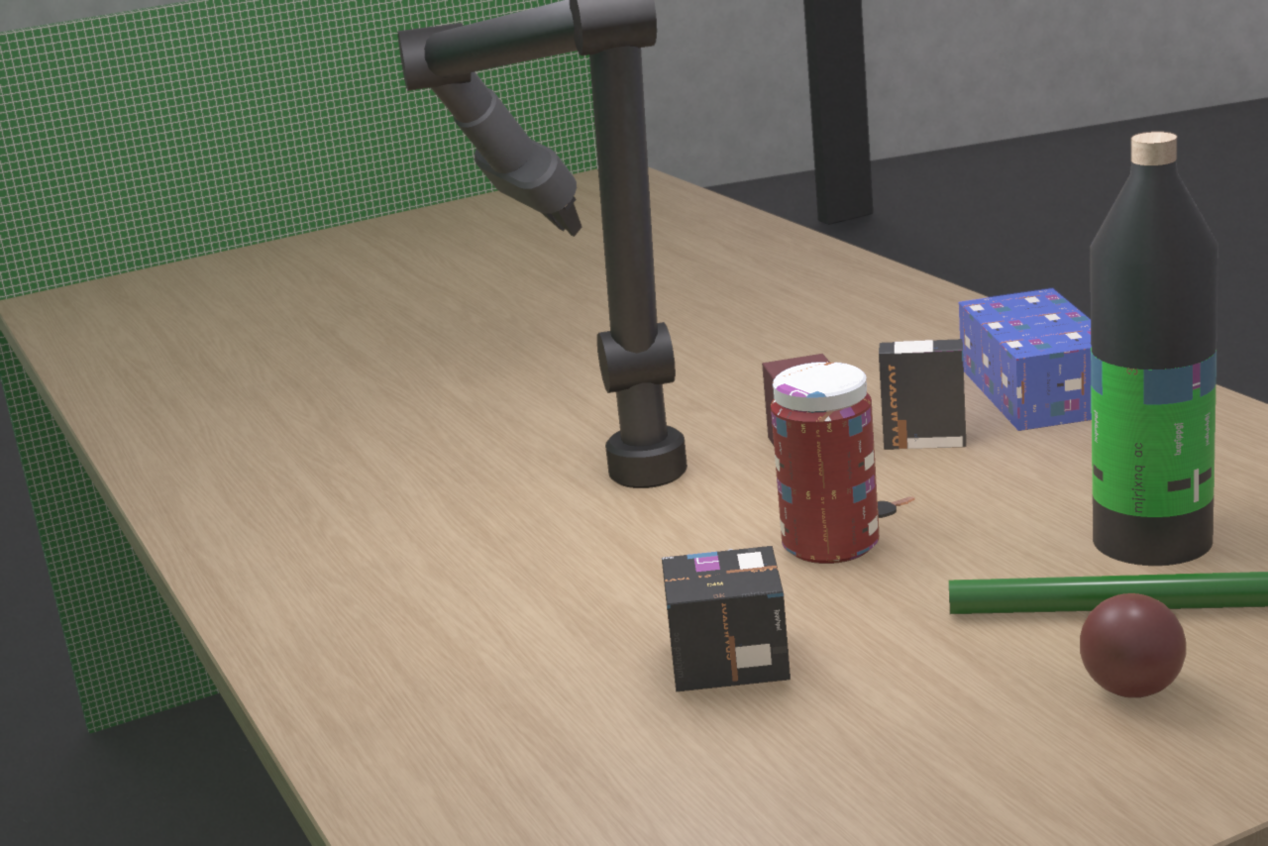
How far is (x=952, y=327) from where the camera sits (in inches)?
73.47

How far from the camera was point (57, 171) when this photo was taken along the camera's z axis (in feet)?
7.564

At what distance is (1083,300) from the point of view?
12.453 feet

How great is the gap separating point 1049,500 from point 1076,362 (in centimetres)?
17.3

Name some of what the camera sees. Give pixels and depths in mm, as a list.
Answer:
- ball (1132,645): 1145 mm
- jar (825,463): 1364 mm

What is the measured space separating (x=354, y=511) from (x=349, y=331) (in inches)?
20.06

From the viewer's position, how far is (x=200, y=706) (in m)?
2.586

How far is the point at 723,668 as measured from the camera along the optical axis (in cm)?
124.0

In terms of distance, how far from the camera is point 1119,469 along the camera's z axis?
132.9cm

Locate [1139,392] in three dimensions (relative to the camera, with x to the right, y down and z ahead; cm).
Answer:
(36.0, -2.1, 129.7)

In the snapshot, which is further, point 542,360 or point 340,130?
point 340,130

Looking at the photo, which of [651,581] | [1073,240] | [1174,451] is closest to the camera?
[1174,451]

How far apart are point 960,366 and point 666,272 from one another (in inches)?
25.46

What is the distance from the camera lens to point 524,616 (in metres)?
1.372

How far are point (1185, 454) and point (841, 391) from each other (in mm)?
250

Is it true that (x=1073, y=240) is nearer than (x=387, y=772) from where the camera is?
No

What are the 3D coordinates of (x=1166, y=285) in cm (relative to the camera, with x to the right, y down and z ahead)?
(36.9, -9.5, 126.3)

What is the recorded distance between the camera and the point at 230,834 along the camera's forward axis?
2278 millimetres
